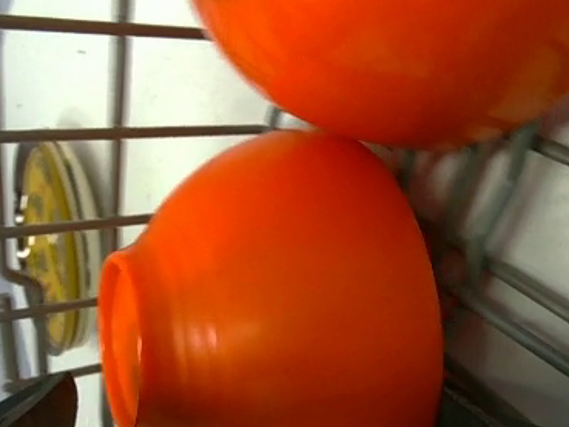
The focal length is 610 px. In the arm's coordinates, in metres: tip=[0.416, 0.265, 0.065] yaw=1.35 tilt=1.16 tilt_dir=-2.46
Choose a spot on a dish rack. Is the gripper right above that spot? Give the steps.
Dish rack: at (466, 225)
Spot straight below the gripper: (241, 376)
Error right in the picture ≈ 0.022 m
Error up in the picture ≈ 0.037 m
Picture right, in the arm's axes = (cos(yaw), sin(yaw)) = (cos(1.35), sin(1.35)) = (0.219, 0.976)
Picture up, in the arm's axes = (-sin(yaw), cos(yaw)) = (-0.976, 0.219)
Move = error right × picture right + error up × picture up = 0.022 × (0.219, 0.976) + 0.037 × (-0.976, 0.219) = (-0.031, 0.030) m
Target = tip + move = (0.416, 0.265) + (-0.031, 0.030) = (0.385, 0.295) m
Length of the move = √((-0.031)² + 0.030²) = 0.043 m
Lined up (within 0.02 m)? 0.043 ≥ 0.02, so no
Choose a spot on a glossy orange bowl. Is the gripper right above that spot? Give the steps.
Glossy orange bowl: at (270, 310)
Spot straight below the gripper: (241, 376)
Error right in the picture ≈ 0.030 m
Error up in the picture ≈ 0.026 m
Picture right, in the arm's axes = (cos(yaw), sin(yaw)) = (cos(1.35), sin(1.35)) = (0.219, 0.976)
Picture up, in the arm's axes = (-sin(yaw), cos(yaw)) = (-0.976, 0.219)
Move = error right × picture right + error up × picture up = 0.030 × (0.219, 0.976) + 0.026 × (-0.976, 0.219) = (-0.019, 0.035) m
Target = tip + move = (0.416, 0.265) + (-0.019, 0.035) = (0.397, 0.300) m
Length of the move = √((-0.019)² + 0.035²) = 0.040 m
Lined up (within 0.02 m)? 0.040 ≥ 0.02, so no
